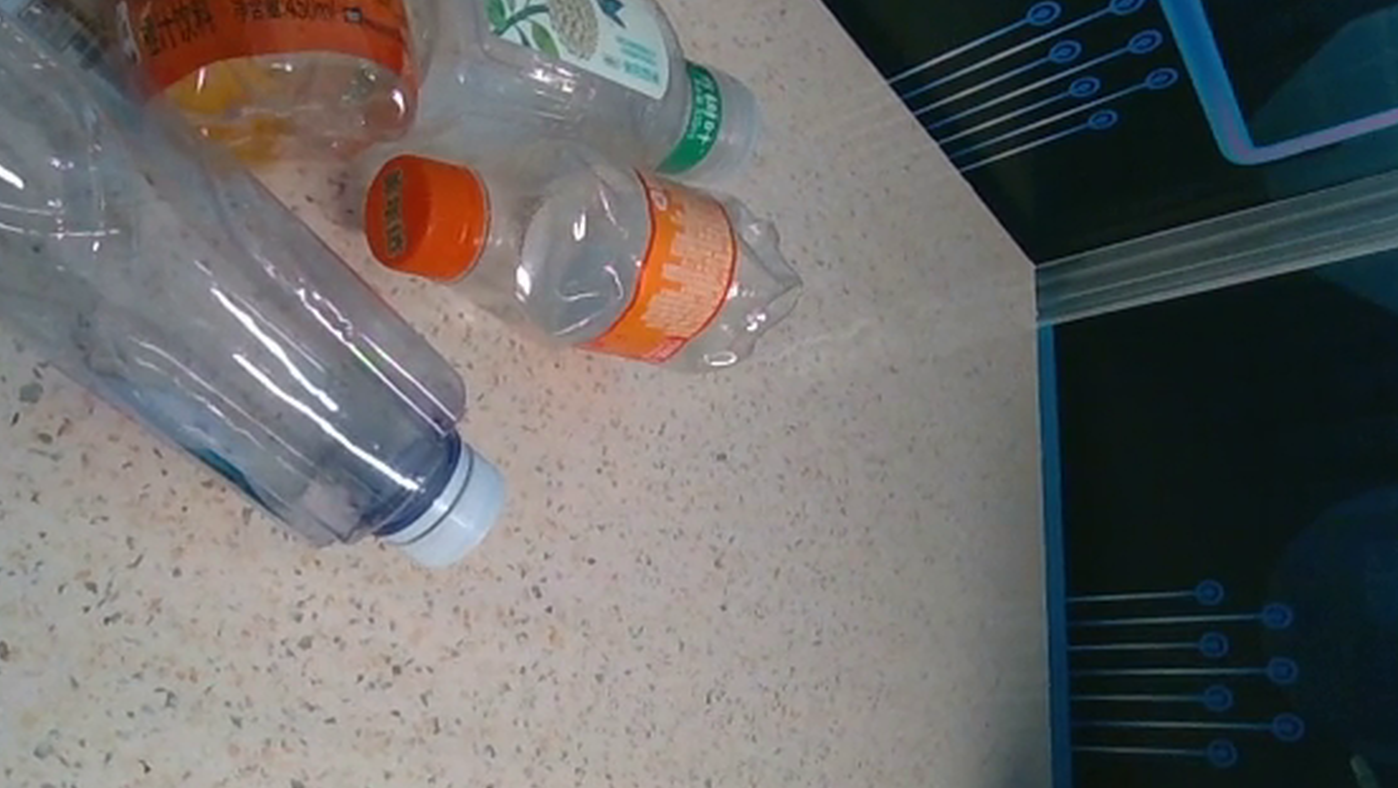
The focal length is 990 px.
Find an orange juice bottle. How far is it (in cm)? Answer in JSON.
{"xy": [262, 11], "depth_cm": 19.7}
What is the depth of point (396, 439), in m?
0.223
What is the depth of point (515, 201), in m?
0.263
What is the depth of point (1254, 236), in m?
0.704
